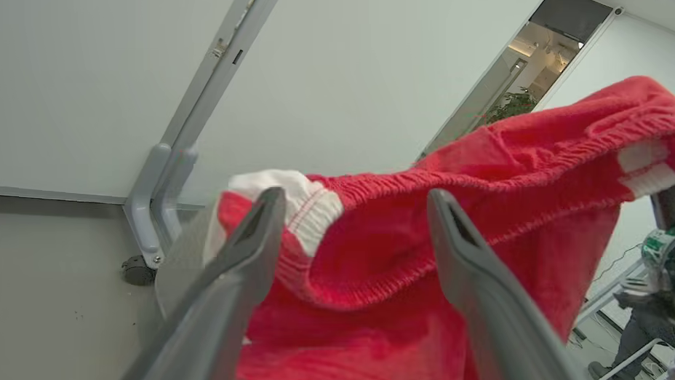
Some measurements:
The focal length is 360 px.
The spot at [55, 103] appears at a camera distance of 603mm.
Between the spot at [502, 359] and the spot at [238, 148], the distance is 904mm.
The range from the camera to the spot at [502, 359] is 63mm.
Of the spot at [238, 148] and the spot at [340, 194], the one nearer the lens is the spot at [340, 194].
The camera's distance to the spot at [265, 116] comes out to 896mm.
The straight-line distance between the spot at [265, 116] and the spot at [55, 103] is 424mm.
